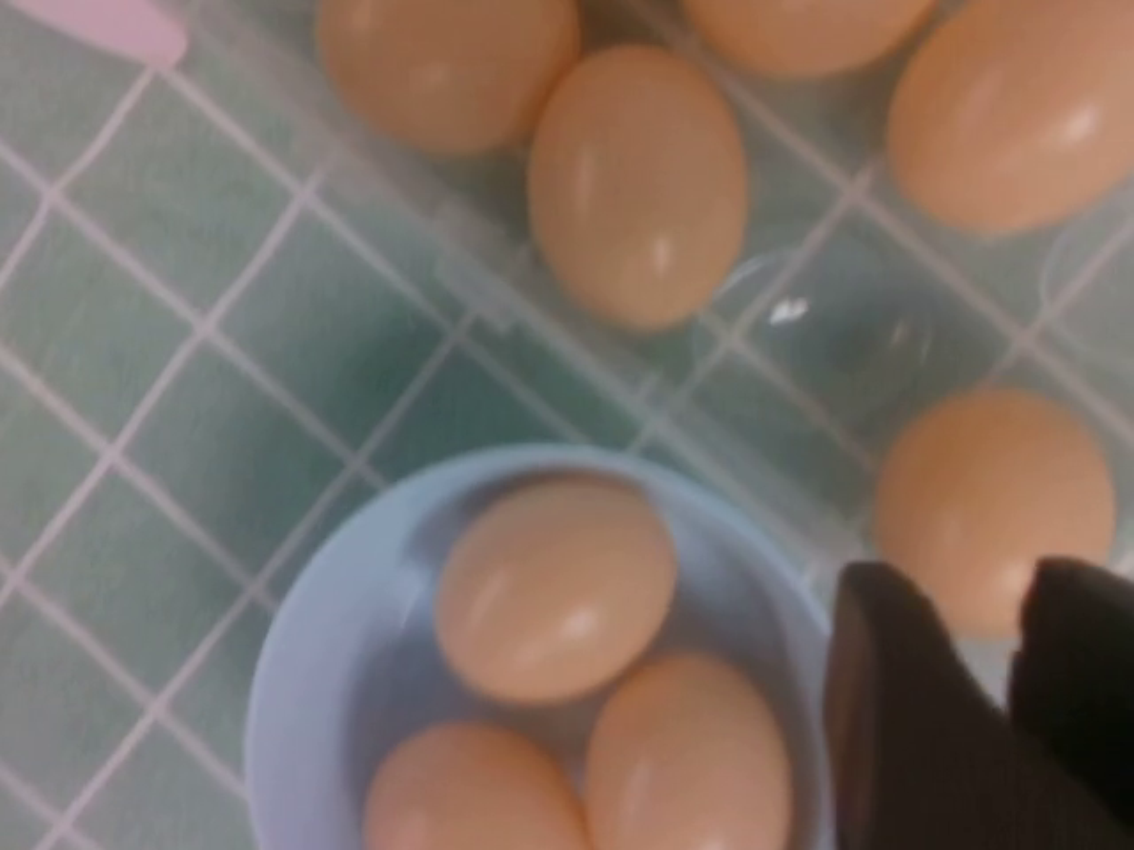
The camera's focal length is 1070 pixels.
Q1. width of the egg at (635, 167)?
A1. 4.2cm.

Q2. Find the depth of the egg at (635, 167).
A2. 19.8cm.

